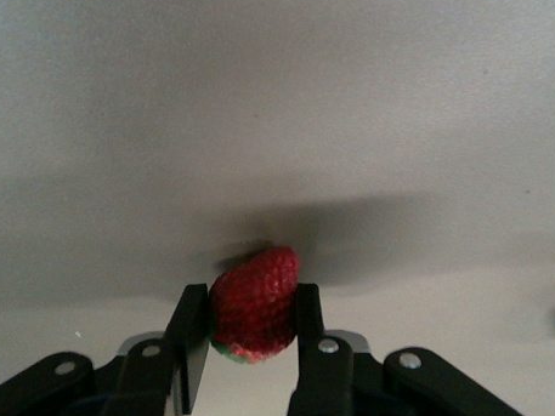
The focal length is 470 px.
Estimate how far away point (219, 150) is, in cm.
13.8
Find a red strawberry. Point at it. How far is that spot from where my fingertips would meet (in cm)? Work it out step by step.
Where the fingertips would meet: at (251, 309), depth ≈ 16.4 cm
Red strawberry: at (254, 303), depth ≈ 14.2 cm
Ahead = object depth - fingertip depth = 14.2 - 16.4 = -2.2 cm
Right of the fingertips ≈ 0.2 cm
Down from the fingertips ≈ -1.0 cm
Distance = √(ahead² + right² + down²) = √((-2.2)² + 0.2² + (-1.0)²) = 2.4 cm
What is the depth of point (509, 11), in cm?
11.7
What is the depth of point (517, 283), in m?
0.169
